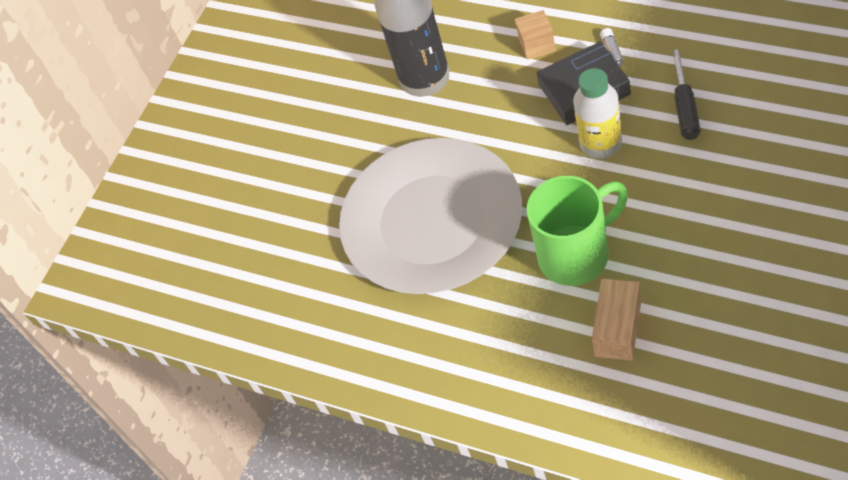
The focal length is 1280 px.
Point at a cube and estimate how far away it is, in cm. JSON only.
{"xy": [535, 34], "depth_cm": 149.1}
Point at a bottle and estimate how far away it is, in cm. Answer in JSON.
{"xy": [597, 115], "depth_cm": 136.0}
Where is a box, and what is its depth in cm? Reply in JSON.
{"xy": [567, 74], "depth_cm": 146.2}
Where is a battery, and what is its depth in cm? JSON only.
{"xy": [612, 46], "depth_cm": 148.8}
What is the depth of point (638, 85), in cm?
146.8
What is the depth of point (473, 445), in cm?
127.0
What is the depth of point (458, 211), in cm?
141.8
